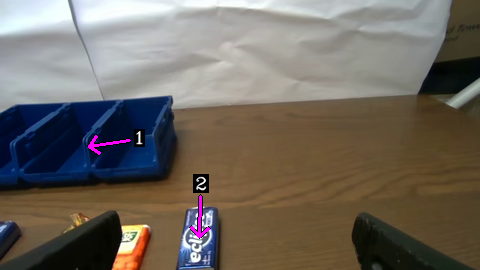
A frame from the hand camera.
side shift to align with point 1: Left 21.8 centimeters.
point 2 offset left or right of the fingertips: Left 4.4 centimeters.
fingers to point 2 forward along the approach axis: 10.7 centimeters.
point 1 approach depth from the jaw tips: 22.5 centimeters.
